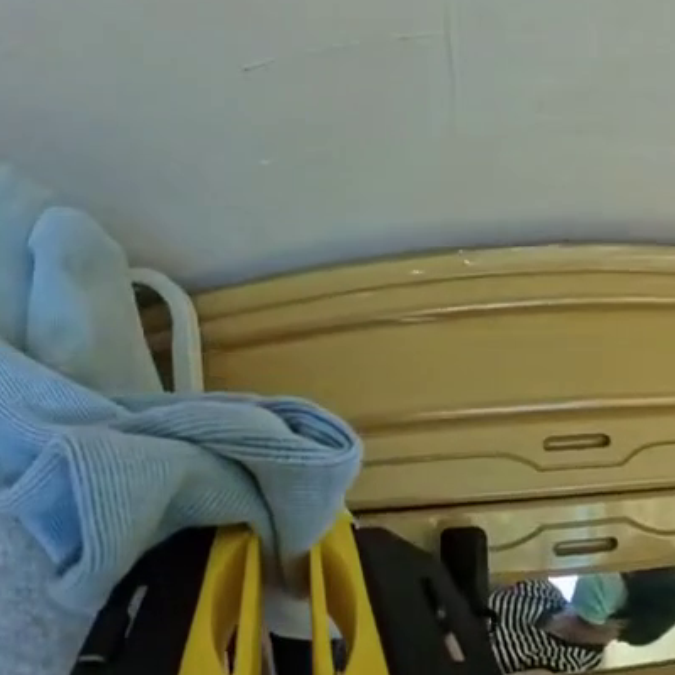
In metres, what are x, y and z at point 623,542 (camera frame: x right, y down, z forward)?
(0.445, 0.267, 0.604)

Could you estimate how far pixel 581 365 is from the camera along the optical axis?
708mm

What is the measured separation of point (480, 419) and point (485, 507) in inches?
5.17

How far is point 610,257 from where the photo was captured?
2.537ft

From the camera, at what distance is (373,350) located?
2.540 ft

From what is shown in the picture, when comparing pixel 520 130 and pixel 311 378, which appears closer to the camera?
pixel 520 130

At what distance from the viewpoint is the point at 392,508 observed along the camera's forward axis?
67.9cm

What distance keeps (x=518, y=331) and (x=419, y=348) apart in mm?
161

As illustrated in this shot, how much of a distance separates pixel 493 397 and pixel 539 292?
19.7 cm

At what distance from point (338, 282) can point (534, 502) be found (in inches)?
18.48

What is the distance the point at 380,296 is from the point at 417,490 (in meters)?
0.320

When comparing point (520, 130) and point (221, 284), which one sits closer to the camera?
point (520, 130)

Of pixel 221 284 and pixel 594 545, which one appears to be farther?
pixel 221 284

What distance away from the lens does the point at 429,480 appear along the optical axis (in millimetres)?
681

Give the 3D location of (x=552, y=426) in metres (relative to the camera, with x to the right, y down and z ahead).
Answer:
(0.326, 0.113, 0.678)

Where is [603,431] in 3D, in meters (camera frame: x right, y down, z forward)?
(0.407, 0.112, 0.664)

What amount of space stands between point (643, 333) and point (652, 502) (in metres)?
0.269

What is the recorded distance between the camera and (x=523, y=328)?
745mm

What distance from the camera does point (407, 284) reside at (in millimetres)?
803

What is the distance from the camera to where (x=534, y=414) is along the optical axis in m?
0.689

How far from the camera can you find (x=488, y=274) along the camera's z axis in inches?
30.97
